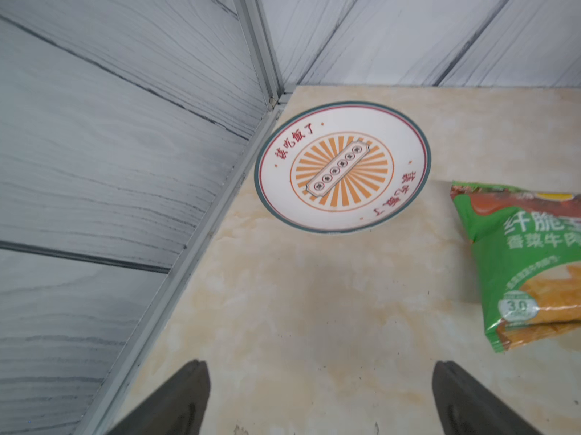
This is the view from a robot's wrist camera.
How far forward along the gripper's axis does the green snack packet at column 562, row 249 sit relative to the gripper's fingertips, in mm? Approximately 76 millimetres.
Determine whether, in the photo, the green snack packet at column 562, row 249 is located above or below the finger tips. In the photo, the green snack packet at column 562, row 249 is above the finger tips.
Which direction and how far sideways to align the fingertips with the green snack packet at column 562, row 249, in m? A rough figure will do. Just about 0.17 metres right.
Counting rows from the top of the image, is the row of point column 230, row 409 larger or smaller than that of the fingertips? The row number is larger for point column 230, row 409.
